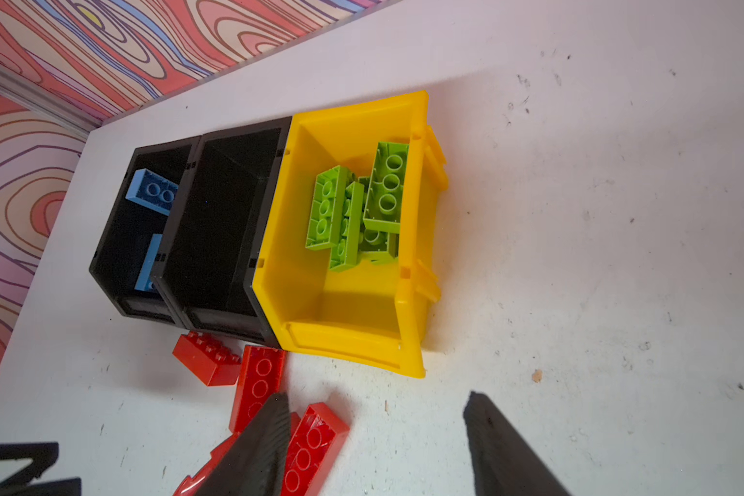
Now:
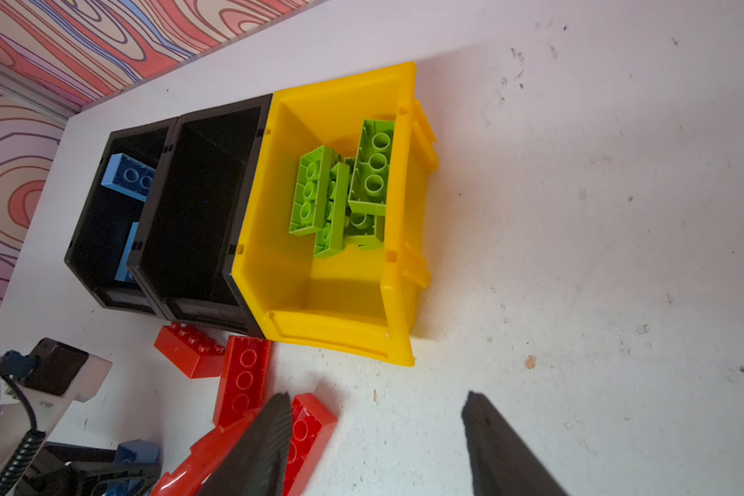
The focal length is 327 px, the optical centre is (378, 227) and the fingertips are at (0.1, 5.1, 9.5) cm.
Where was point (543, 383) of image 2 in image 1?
[549, 396]
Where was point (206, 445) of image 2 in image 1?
[224, 450]
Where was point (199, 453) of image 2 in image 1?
[217, 458]
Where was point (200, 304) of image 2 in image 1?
[218, 315]
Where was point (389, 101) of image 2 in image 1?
[402, 126]
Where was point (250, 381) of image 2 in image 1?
[265, 389]
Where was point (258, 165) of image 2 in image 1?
[278, 183]
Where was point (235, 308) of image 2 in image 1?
[252, 319]
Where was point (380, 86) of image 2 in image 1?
[394, 112]
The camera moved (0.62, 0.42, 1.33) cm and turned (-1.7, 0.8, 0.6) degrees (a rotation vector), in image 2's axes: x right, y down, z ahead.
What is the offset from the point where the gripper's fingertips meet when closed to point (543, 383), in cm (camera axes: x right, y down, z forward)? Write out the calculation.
Match in image 1: (549, 396)
Lens distortion: small
Without the rotation = (549, 396) rotated by (1.7, -0.8, -0.6) degrees = (542, 381)
Shift in y = 381 - 383 = -2 px, too small to triangulate
Depth by eye ≈ 20.4 cm
Right of the camera ≈ 10.3 cm
Down from the camera ≈ 9.1 cm
Offset = (right, down, depth) - fingertips = (10.3, 9.1, 20.4) - (0.1, 5.1, 9.5) = (10.2, 4.0, 10.9) cm
Between the fingers? no
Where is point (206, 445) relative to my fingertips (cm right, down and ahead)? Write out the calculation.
Match in image 1: (224, 450)
Lens distortion: small
Without the rotation = (224, 450) rotated by (1.7, -0.8, -0.6) degrees = (224, 439)
Shift in x = 224 - 206 = 18 px
Pixels from centre = 224 - 378 = -154 px
Depth = (focal length × move right - pixels from centre × move ahead) / shift = (327 × 0.62 - (-154) × 1.33) / 18 = (202.74 - (-204.82)) / 18 = 407.56 / 18 = 22.6 cm
Right of the camera ≈ -11.9 cm
Down from the camera ≈ 14.0 cm
Offset = (right, down, depth) - fingertips = (-11.9, 14.0, 22.6) - (0.1, 5.1, 9.5) = (-12.0, 8.9, 13.1) cm
Between the fingers? no
